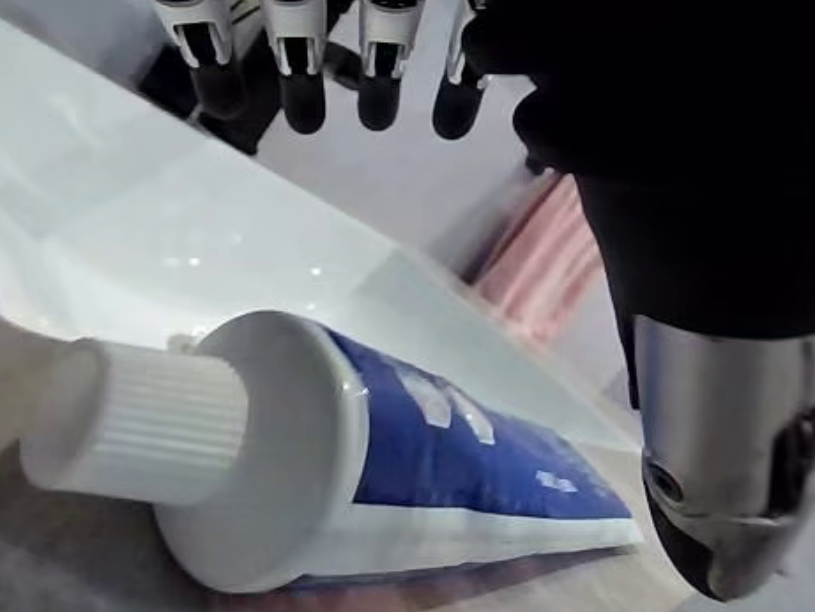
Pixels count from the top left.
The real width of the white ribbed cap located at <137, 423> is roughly 1.3 inches.
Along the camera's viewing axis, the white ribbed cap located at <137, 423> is 3.2 inches out.
